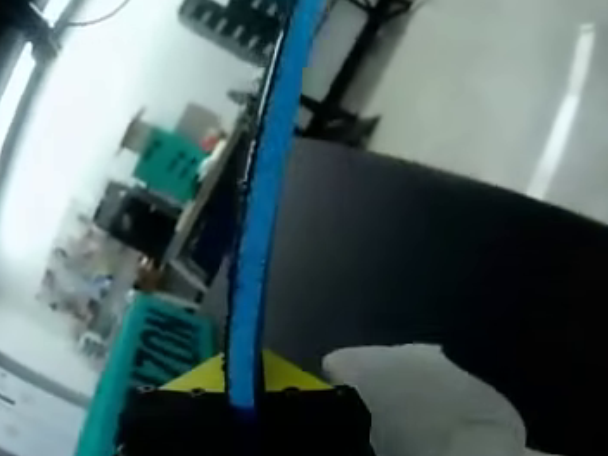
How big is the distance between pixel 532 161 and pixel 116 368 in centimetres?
129.9

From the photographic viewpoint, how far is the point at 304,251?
472 mm

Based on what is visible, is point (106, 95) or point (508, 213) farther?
point (106, 95)

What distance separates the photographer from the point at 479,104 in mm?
1433

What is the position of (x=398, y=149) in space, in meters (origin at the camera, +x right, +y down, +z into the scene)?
(0.516, -0.416, 1.897)

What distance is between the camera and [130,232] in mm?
2451

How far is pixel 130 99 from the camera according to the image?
2.591 metres

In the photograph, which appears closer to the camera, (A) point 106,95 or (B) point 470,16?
(B) point 470,16

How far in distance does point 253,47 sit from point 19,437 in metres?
3.546

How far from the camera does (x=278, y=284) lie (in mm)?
494

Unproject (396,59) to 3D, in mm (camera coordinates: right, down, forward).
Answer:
(692, -1177, 2348)

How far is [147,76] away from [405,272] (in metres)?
2.924

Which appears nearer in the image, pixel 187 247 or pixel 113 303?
pixel 187 247

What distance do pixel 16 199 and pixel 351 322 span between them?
11.517 feet

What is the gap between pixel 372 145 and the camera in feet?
7.135

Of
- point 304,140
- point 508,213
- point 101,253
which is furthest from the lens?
point 101,253

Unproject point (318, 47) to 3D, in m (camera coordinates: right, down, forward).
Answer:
(0.166, -1.531, 2.852)

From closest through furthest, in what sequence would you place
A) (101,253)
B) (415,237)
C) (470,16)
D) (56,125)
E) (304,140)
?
(415,237) → (304,140) → (470,16) → (56,125) → (101,253)

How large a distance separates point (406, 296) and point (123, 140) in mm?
2590

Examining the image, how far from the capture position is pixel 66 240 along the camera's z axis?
2.796 metres

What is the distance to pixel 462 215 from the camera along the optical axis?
253 millimetres

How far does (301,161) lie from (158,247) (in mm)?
2133

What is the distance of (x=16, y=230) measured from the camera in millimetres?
2657
